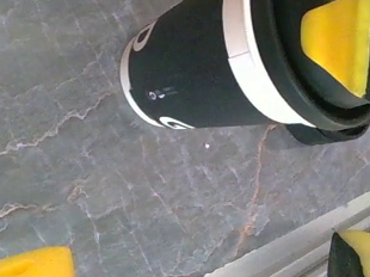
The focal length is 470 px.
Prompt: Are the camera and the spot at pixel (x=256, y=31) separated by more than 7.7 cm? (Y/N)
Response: Y

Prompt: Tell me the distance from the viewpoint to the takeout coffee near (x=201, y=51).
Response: about 20.5 cm

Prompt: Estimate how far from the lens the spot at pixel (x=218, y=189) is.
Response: about 31.1 cm

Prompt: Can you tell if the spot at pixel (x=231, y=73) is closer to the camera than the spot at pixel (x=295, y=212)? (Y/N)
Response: Y

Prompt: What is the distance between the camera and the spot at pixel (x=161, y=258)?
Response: about 27.4 cm

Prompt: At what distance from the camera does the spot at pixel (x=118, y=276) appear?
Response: about 25.4 cm

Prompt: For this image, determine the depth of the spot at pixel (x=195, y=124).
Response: about 25.0 cm

